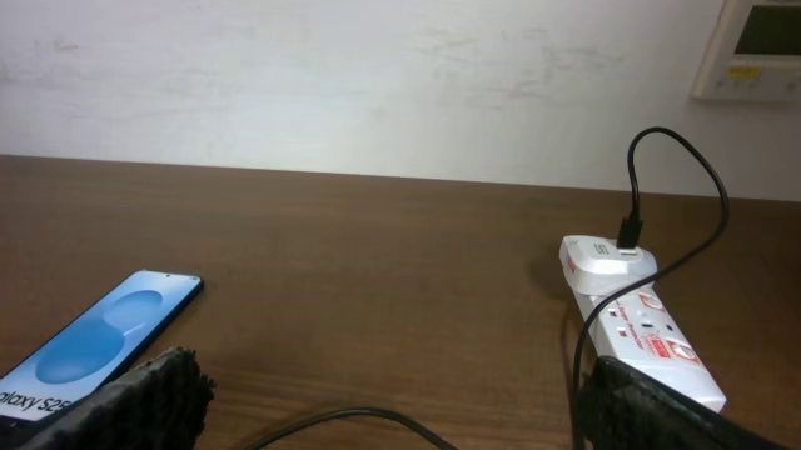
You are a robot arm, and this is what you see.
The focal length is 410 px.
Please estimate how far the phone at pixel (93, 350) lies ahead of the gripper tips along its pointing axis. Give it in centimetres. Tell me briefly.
Roughly 16.5cm.
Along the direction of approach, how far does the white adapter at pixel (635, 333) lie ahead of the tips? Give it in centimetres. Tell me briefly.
17.6cm more.
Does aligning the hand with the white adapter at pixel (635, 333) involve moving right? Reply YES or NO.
YES
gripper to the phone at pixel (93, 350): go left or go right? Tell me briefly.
Left, no doubt.
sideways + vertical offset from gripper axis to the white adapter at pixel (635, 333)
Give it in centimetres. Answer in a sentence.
The gripper should go 18.1cm right and 13.4cm down.
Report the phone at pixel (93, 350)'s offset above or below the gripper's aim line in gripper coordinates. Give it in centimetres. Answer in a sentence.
You'd move 14.4cm down.
